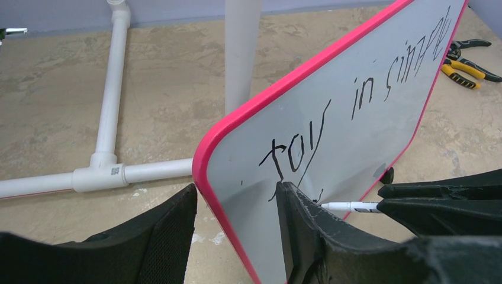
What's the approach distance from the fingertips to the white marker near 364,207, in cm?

2.7

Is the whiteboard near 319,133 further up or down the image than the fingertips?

up

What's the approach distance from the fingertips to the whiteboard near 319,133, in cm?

4.6

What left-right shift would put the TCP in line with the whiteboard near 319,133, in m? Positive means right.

+0.055

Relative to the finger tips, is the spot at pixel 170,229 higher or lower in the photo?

lower

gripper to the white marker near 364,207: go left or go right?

right

